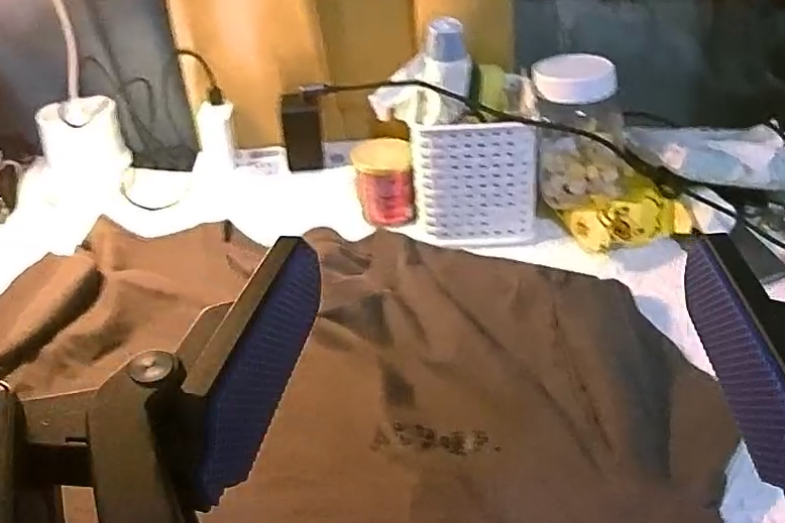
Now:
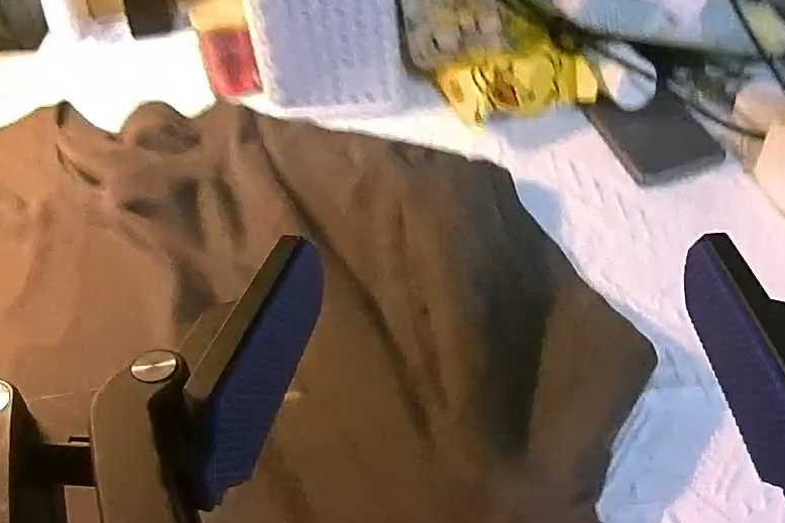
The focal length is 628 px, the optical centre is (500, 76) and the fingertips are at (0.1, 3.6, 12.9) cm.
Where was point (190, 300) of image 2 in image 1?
[393, 387]
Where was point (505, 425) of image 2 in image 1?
[654, 462]
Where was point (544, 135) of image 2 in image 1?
[651, 260]
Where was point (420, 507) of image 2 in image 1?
[599, 522]
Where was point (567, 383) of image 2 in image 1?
[693, 431]
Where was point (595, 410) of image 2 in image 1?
[714, 448]
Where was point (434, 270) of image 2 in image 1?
[591, 361]
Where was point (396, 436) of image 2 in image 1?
[575, 474]
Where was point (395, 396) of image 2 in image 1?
[572, 447]
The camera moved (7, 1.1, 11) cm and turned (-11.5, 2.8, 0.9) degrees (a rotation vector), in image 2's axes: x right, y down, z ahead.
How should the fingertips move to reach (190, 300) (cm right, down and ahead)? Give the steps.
In image 1: (393, 387)
Lens distortion: too large to triangulate
Depth by eye ≈ 26.2 cm
Right of the camera ≈ -15.0 cm
Down from the camera ≈ 10.9 cm
From the fingertips = (right, down, depth) - fingertips = (-15.0, 10.9, 26.2) - (0.1, 3.6, 12.9) = (-15.1, 7.3, 13.3) cm
Between the fingers? no
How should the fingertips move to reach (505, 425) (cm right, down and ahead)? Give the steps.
In image 1: (654, 462)
Lens distortion: too large to triangulate
Depth by eye ≈ 22.0 cm
Right of the camera ≈ 0.2 cm
Down from the camera ≈ 13.8 cm
From the fingertips = (right, down, depth) - fingertips = (0.2, 13.8, 22.0) - (0.1, 3.6, 12.9) = (0.1, 10.2, 9.1) cm
Between the fingers? no
